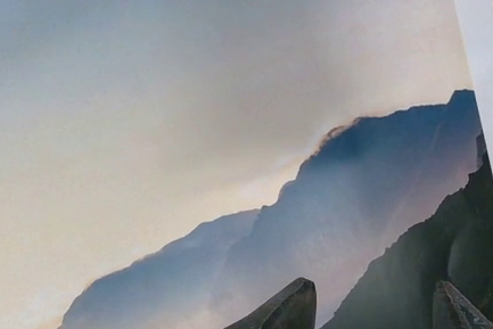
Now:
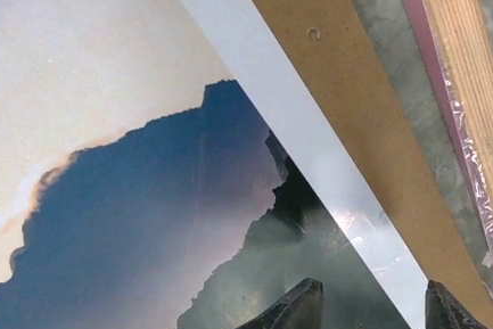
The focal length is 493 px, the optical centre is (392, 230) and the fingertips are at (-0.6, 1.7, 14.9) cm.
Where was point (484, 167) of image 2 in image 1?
out of view
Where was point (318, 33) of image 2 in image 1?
out of view
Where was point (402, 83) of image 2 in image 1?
out of view
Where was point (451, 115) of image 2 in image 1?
out of view
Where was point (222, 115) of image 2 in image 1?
[457, 113]
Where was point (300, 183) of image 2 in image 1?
[487, 173]
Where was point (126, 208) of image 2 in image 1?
[373, 167]
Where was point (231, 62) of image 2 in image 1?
[476, 79]
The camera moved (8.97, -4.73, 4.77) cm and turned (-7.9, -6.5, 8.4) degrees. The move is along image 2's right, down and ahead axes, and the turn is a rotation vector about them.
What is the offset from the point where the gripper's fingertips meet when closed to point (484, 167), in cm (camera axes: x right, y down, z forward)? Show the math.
Same point in image 1: out of view, so can't triangulate
Depth by eye ≈ 15.7 cm
Right of the camera = (x - centre x) · depth / focal length = (484 - 392) · 15.7 / 493 = 2.9 cm
Down from the camera = (y - centre y) · depth / focal length = (167 - 230) · 15.7 / 493 = -2.0 cm
Offset = (right, down, depth) - fingertips = (2.9, -2.0, 15.7) - (-0.6, 1.7, 14.9) = (3.5, -3.7, 0.8) cm
Between the fingers? no
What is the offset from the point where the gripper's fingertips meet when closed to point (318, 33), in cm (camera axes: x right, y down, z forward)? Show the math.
Same point in image 1: out of view, so can't triangulate
Depth by eye ≈ 14.0 cm
Right of the camera = (x - centre x) · depth / focal length = (318 - 392) · 14.0 / 493 = -2.1 cm
Down from the camera = (y - centre y) · depth / focal length = (33 - 230) · 14.0 / 493 = -5.6 cm
Offset = (right, down, depth) - fingertips = (-2.1, -5.6, 14.0) - (-0.6, 1.7, 14.9) = (-1.5, -7.3, -0.9) cm
Between the fingers? no
